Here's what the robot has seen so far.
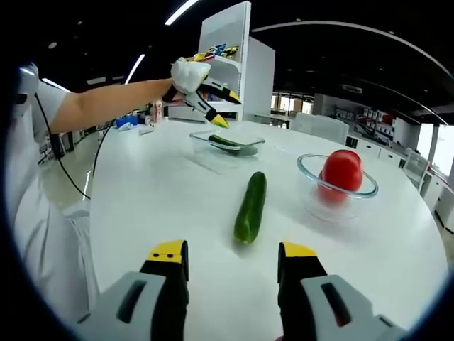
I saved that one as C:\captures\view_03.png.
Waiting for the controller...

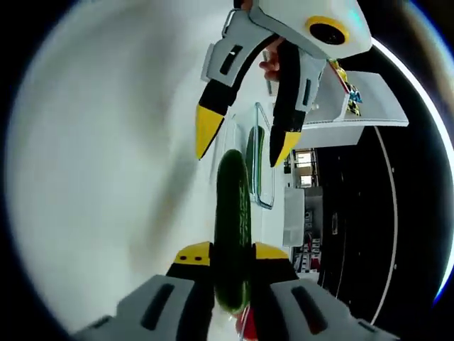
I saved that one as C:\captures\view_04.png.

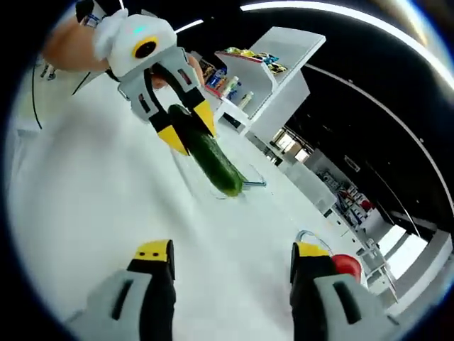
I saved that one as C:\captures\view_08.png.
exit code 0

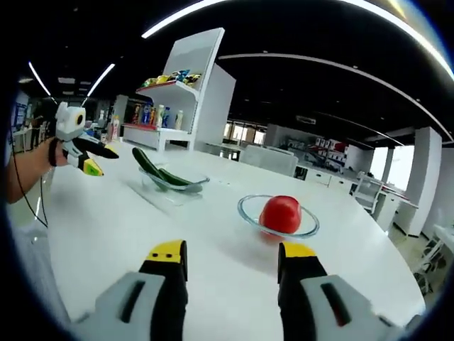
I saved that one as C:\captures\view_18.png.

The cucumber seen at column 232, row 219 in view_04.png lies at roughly 0.114 metres from the camera.
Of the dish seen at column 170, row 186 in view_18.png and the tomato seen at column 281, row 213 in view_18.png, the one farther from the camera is the dish.
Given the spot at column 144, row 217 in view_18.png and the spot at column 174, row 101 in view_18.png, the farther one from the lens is the spot at column 174, row 101 in view_18.png.
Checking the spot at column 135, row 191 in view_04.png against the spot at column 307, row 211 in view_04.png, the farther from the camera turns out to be the spot at column 307, row 211 in view_04.png.
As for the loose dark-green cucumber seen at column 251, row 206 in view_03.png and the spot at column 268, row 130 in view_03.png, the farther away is the spot at column 268, row 130 in view_03.png.
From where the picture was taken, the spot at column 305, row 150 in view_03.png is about 0.559 metres away.
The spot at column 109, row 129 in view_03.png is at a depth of 1.034 metres.
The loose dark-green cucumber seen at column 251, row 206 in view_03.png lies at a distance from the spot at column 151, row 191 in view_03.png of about 0.186 metres.
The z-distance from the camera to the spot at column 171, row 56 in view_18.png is 1.268 metres.
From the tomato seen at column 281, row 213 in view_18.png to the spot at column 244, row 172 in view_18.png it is 0.651 metres.
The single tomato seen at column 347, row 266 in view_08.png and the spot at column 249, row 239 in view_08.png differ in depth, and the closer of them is the single tomato seen at column 347, row 266 in view_08.png.
